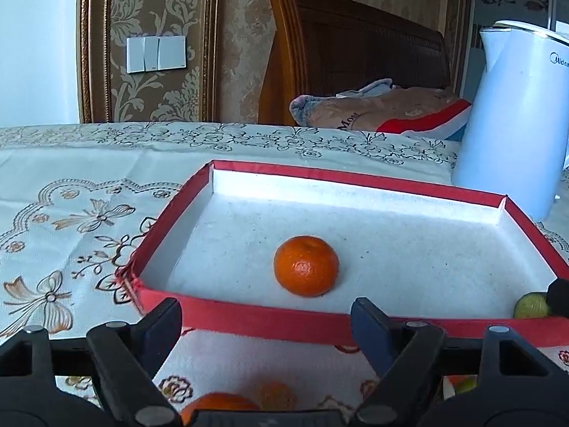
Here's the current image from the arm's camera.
Prompt: Would a stick that only spans the distance from the camera to the orange mandarin at pixel (306, 266) be long enough to touch the wooden chair at pixel (347, 50) from the camera?
Response: no

Prompt: If this photo were flipped vertically, top to bottom, would the pale blue electric kettle at pixel (523, 121) be on the right or left side of the orange mandarin at pixel (306, 266)?
Response: right

